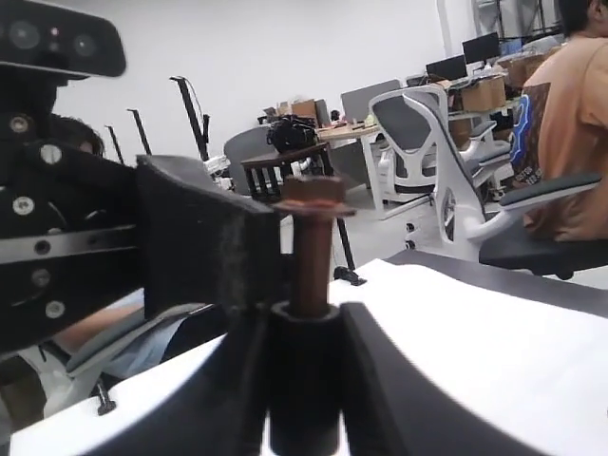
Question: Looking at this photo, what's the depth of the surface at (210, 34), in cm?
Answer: Close to 456.6 cm.

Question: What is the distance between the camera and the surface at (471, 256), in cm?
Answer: The camera is 151.2 cm from the surface at (471, 256).

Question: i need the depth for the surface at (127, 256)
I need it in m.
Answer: Approximately 0.169 m.

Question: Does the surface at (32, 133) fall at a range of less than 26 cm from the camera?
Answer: Yes

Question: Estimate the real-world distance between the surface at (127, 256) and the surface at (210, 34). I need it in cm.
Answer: Roughly 479.1 cm.

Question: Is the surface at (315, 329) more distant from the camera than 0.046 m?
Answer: Yes

